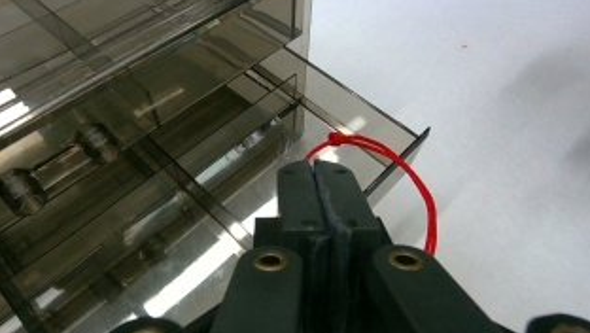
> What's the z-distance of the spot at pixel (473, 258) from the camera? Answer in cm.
20.3 cm
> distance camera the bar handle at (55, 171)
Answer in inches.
4.6 in
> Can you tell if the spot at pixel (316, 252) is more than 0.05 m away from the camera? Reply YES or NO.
YES
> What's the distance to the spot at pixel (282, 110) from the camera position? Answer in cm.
21.0 cm
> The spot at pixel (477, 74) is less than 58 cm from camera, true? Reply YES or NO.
YES
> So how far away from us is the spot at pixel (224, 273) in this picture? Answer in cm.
19.3 cm
